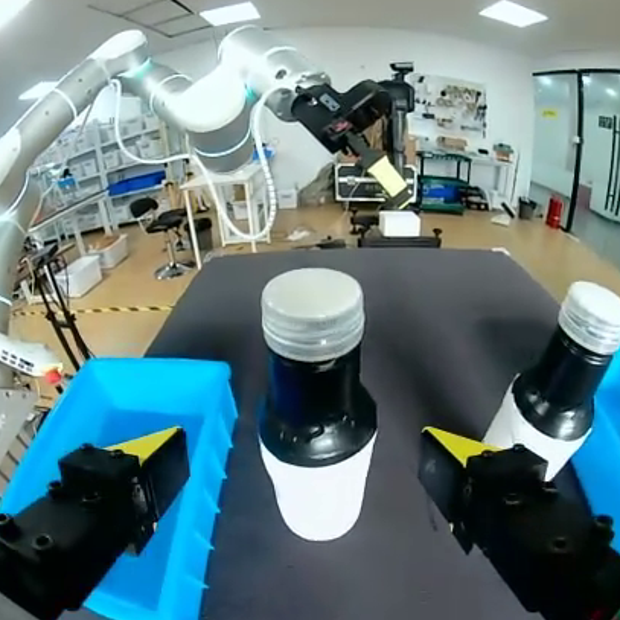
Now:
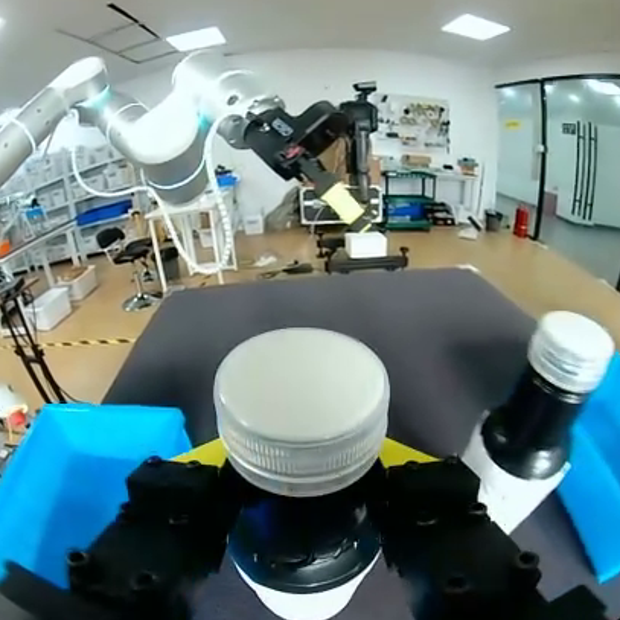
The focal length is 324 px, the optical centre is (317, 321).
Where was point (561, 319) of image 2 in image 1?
[587, 287]
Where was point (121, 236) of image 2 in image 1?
[154, 206]
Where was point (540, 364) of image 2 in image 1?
[567, 326]
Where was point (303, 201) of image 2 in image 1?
[338, 178]
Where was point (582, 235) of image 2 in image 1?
[614, 231]
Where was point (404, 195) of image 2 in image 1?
[439, 177]
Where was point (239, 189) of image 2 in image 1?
[274, 163]
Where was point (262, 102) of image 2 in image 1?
[310, 78]
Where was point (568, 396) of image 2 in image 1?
[593, 358]
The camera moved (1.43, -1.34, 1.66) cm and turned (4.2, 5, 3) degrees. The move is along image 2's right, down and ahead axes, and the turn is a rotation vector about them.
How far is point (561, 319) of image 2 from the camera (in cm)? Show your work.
In image 1: (587, 287)
Lens distortion: too large to triangulate
Estimated depth: about 11.6 cm
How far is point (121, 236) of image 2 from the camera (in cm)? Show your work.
In image 1: (154, 206)
Lens distortion: too large to triangulate
Estimated depth: about 223.1 cm
